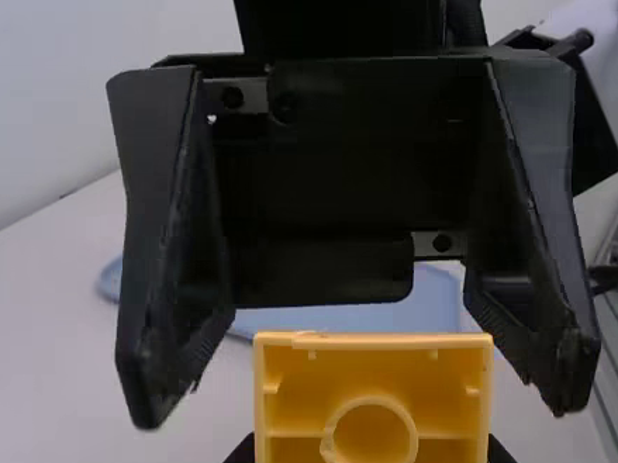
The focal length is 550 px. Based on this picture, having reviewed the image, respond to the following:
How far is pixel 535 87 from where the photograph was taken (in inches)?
4.62

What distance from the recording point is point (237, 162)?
149mm

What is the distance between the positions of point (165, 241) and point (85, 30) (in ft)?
2.366

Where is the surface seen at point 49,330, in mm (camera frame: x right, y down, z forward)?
(-228, 88, 501)

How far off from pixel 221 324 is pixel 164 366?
0.175 feet

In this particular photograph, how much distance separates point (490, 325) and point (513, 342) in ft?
0.056

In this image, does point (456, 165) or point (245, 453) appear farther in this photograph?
point (456, 165)

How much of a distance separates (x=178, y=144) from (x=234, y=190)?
1.76 inches

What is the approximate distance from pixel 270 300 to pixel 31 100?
0.612 metres

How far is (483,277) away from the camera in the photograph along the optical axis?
0.129 m

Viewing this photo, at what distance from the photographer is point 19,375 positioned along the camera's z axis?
1.455 ft

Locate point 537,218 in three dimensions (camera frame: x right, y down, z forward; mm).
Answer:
(39, -2, 90)

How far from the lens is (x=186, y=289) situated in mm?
104

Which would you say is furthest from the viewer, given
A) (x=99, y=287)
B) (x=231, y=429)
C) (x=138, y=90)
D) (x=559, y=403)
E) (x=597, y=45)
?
(x=99, y=287)

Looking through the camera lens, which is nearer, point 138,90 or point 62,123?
point 138,90

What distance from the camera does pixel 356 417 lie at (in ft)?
0.246

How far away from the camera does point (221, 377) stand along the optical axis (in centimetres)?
48.6

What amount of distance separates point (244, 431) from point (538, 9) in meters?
0.647

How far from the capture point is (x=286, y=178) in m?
0.150

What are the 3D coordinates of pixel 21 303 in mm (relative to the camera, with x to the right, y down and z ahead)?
(-264, 67, 528)

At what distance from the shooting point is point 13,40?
61.0cm

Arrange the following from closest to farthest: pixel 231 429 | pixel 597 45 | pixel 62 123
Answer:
pixel 597 45 < pixel 231 429 < pixel 62 123

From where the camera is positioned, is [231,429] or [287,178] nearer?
[287,178]
